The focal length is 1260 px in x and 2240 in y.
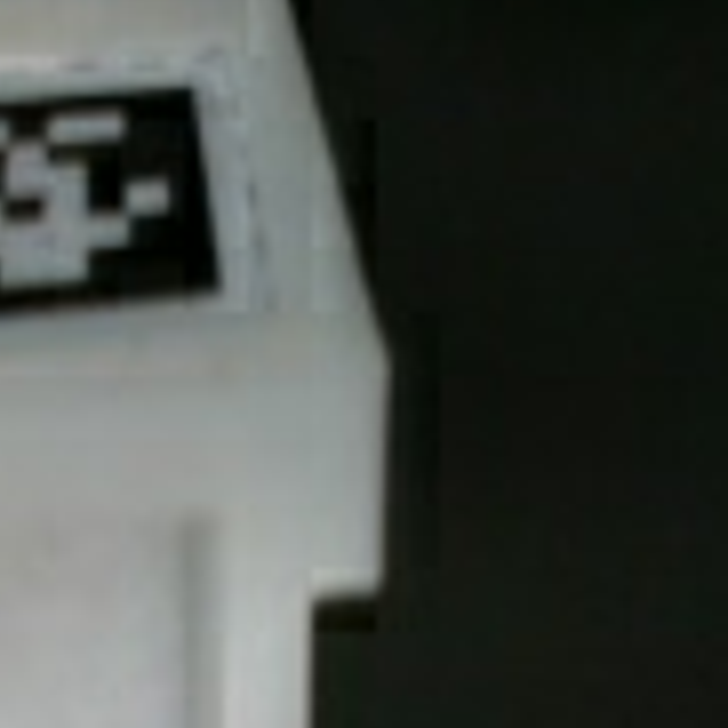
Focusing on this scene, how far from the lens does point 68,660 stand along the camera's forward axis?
0.373 feet

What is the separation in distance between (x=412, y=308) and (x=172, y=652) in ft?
0.094

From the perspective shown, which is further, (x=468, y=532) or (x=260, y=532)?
(x=468, y=532)

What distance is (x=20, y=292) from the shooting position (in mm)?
70

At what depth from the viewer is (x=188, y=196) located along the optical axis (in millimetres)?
78

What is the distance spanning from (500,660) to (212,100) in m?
0.054

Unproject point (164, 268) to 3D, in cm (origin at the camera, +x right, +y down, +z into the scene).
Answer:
(-1.1, -0.3, 7.2)

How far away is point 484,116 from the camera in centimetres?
11.4

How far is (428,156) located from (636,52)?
0.062 feet

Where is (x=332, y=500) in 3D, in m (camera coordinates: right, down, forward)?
(-0.002, 0.004, 0.067)

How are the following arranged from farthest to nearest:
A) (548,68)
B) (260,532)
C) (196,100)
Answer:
(548,68)
(196,100)
(260,532)

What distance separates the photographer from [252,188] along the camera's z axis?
79mm

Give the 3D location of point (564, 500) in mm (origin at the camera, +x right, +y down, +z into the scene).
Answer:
(19, 8, 125)

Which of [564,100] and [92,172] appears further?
[564,100]

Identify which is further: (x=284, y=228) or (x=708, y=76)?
(x=708, y=76)

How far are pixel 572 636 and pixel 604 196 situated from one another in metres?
0.026

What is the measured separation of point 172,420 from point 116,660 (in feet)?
0.177

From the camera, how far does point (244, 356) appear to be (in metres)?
0.066

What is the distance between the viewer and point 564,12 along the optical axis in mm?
113

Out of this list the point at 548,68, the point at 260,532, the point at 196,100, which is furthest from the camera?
the point at 548,68

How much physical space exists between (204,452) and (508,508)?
0.063 meters

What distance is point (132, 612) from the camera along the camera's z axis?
11.4cm

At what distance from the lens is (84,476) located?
6.4 centimetres
